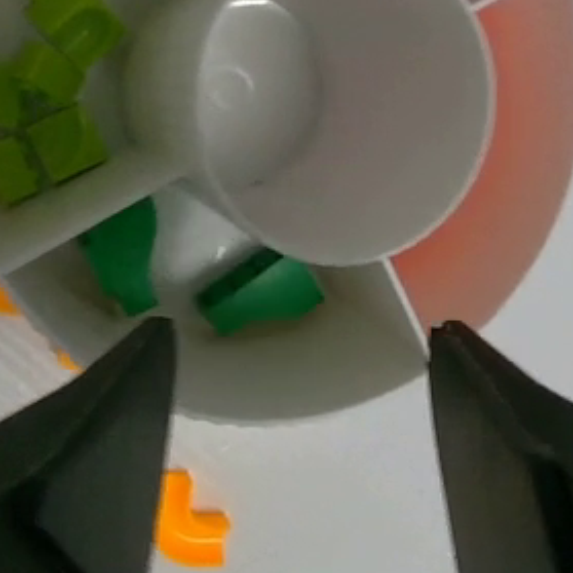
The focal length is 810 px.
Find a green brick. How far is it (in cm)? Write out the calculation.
Position in the image: (64, 138)
Endpoints: (51, 114), (80, 171)
Size in pixels = √((80 - 51)² + (171 - 114)²) = 64 px
Physical size ≈ 1.6 cm
Distance = focal length × physical size / size in pixels = 810 × 1.6 / 64 = 20.2 cm
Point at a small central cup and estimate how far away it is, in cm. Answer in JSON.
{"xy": [315, 83], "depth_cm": 23.7}
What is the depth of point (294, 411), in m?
0.189
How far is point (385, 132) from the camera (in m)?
0.187
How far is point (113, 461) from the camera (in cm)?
9.7
